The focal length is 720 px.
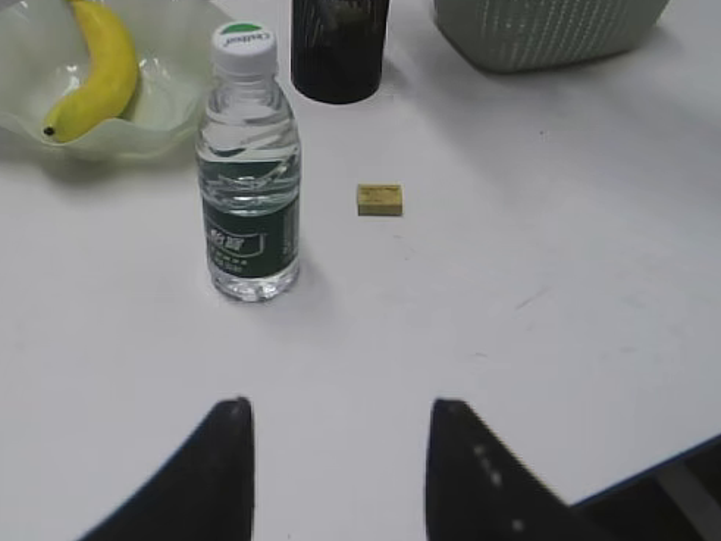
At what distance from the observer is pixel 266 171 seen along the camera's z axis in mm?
384

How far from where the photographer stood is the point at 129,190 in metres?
0.516

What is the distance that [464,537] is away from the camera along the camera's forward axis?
9.4 centimetres

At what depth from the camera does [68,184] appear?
1.688 feet

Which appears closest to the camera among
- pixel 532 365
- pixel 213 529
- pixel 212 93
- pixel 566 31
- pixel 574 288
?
pixel 213 529

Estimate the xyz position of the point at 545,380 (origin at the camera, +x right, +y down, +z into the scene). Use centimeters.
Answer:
(10.9, 6.5, 43.8)

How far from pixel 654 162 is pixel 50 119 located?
0.456m

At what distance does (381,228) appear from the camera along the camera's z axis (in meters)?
0.512

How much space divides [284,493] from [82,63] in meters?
0.413

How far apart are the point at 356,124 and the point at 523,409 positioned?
28.0 cm

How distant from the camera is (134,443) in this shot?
38.5 centimetres

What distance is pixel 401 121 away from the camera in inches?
23.57

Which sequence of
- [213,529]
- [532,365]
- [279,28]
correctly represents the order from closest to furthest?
[213,529]
[532,365]
[279,28]

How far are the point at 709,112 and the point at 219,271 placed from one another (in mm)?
458

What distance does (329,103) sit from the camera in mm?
608

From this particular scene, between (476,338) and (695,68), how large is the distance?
1.334ft

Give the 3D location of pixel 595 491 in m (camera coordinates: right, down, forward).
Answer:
(0.123, 0.116, 0.393)

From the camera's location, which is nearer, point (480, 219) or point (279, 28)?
point (480, 219)

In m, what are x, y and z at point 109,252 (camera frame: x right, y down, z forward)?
(-0.167, -0.012, 0.474)

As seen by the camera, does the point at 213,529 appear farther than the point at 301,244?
No

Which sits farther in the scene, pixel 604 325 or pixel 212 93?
pixel 604 325

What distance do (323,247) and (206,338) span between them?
0.352 feet

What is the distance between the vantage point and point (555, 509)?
86 millimetres
